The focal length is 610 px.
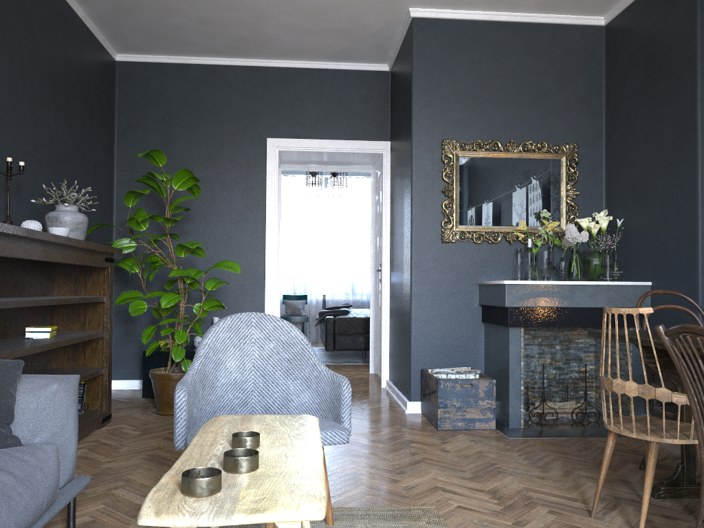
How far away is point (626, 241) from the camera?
4.35m

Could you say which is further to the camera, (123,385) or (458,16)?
(123,385)

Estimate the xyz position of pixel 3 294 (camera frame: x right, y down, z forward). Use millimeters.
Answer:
(-1935, 116, 3387)

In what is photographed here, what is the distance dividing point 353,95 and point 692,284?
335 cm

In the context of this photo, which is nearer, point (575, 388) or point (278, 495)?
point (278, 495)

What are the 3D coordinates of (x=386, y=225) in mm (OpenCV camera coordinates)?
(314, -449, 5633)

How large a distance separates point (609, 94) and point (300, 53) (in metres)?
2.61

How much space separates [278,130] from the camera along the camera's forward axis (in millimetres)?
5605

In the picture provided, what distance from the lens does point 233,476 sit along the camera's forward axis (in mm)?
1187

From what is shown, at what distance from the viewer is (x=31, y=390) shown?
2044mm

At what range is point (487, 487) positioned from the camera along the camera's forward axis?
280 centimetres

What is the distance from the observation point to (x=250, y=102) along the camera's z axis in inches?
220

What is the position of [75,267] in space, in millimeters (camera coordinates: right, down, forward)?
(-1850, -40, 4076)

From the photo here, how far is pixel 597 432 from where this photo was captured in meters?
3.88

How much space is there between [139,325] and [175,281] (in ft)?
3.47

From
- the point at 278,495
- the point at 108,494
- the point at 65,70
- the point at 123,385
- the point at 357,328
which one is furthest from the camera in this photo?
the point at 357,328

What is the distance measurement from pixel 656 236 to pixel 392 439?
2.16 meters

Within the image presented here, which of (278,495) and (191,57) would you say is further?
(191,57)

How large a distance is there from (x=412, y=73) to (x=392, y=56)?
966 millimetres

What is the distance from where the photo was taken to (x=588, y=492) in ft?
9.02

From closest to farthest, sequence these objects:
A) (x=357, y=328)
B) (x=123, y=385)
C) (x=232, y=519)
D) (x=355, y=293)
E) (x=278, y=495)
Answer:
(x=232, y=519), (x=278, y=495), (x=123, y=385), (x=357, y=328), (x=355, y=293)

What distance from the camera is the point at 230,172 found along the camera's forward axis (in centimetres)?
556

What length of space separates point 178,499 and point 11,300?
2.11 m
